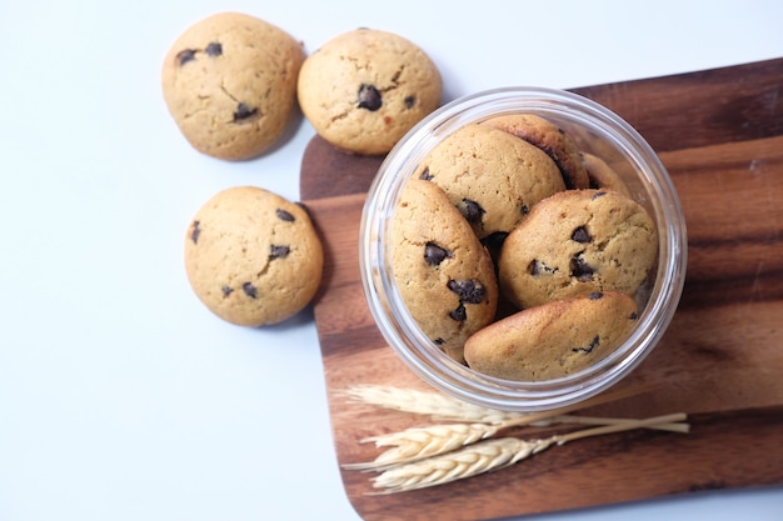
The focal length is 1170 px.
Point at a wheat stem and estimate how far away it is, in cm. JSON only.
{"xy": [488, 456], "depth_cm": 47.8}
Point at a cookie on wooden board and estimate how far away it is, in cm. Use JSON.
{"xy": [232, 84], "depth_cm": 48.5}
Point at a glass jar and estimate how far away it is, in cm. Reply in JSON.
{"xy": [589, 140], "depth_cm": 44.9}
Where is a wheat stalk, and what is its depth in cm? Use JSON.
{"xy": [463, 437], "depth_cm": 47.8}
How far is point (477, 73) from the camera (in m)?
0.505
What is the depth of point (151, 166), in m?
0.512
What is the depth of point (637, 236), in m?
0.408
